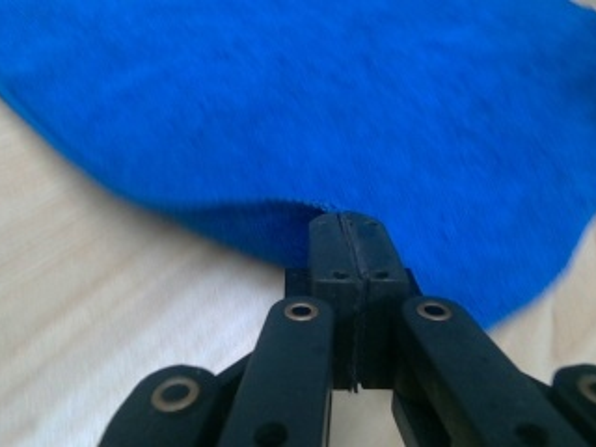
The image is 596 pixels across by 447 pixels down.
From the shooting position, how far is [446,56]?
0.701 feet

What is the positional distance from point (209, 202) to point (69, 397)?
7.4 centimetres

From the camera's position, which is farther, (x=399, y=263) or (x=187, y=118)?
(x=187, y=118)

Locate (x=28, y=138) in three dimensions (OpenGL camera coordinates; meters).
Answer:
(-0.106, 0.034, -0.159)

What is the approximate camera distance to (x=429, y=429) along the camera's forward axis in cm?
6.6

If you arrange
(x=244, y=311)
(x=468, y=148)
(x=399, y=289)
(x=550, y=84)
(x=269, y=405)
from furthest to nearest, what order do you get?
(x=550, y=84)
(x=468, y=148)
(x=244, y=311)
(x=399, y=289)
(x=269, y=405)

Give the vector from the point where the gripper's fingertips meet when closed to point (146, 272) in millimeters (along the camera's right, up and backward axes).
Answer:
(-62, -9, -25)

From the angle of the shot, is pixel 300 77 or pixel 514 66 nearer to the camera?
pixel 300 77

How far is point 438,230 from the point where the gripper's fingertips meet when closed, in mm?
63

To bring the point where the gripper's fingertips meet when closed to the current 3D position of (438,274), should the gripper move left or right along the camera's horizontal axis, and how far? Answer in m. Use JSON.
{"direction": "right", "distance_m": 0.042}

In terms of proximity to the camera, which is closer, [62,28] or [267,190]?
[267,190]

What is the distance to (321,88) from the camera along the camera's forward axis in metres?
0.189

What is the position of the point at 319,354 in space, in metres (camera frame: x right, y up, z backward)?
(0.003, -0.020, -0.062)

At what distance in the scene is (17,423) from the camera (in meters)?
0.113

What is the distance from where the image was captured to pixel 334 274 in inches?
3.29

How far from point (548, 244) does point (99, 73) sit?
0.667 ft

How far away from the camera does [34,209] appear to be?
14.5 cm

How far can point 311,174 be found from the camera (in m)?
0.164

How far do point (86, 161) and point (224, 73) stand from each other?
0.073 meters

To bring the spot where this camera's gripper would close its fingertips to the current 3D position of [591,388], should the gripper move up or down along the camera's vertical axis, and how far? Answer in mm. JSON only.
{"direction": "down", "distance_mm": 16}

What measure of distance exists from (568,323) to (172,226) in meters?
0.152

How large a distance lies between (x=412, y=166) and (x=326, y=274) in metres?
0.105

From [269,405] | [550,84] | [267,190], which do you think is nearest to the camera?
[269,405]

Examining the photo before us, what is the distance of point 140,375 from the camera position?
0.123 meters

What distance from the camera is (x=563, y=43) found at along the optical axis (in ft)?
0.780

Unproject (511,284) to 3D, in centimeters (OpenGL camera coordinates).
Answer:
(8.0, -2.3, -15.1)

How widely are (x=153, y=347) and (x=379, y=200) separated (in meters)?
0.098
